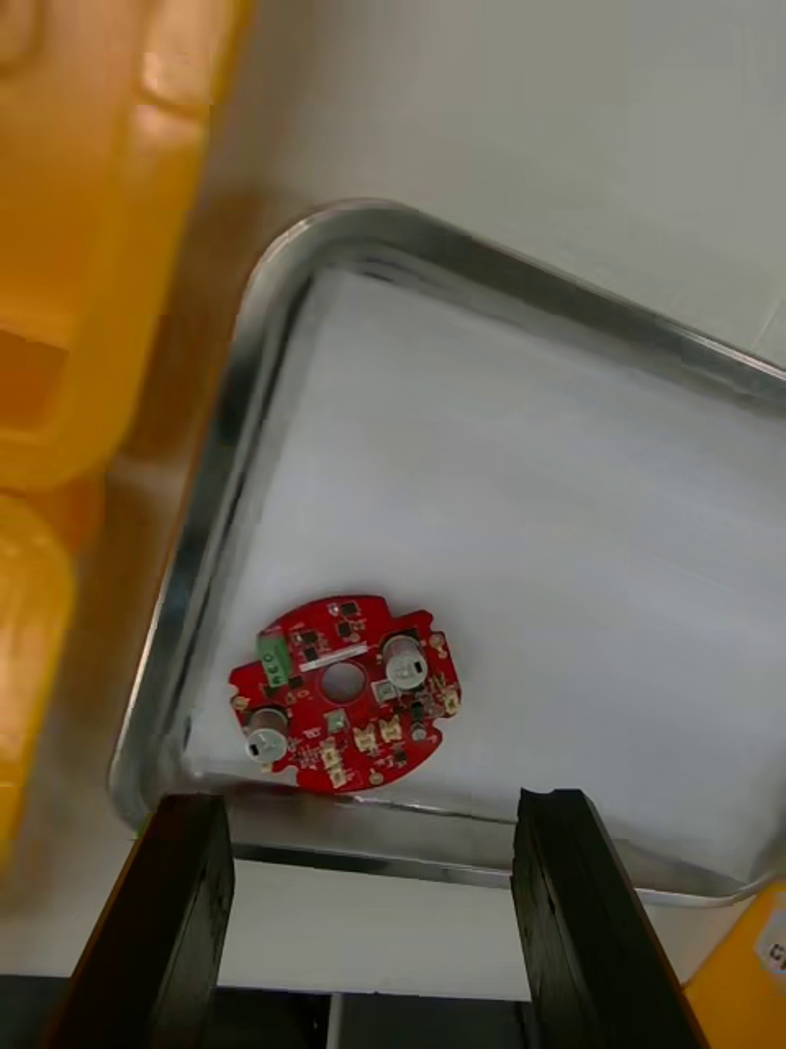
Which vertical line of a 3x3 composition grid lies closer to the metal tray seen at <271, 354>: right or left?
a. right
b. left
b
Poking the metal tray seen at <271, 354> so it moves away from the image's vertical centre line: left or right side?
a. right
b. left
a
